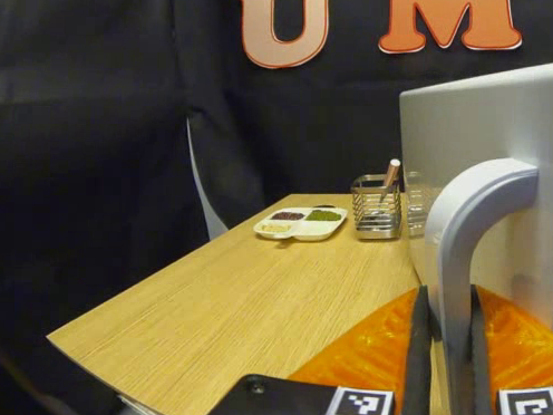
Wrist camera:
Is the divided sauce dish located at 301,223 or the point at 185,305 the nearer one? -> The point at 185,305.
Estimate how far from the lens the door located at 533,176 is. A rough figure will do. -> Approximately 87mm.
Estimate the camera's range to the point at 308,13. A rough figure will do. -> Approximately 852mm.
What distance is the point at 507,19 from the camera at? A rough figure will do. -> Approximately 607mm.
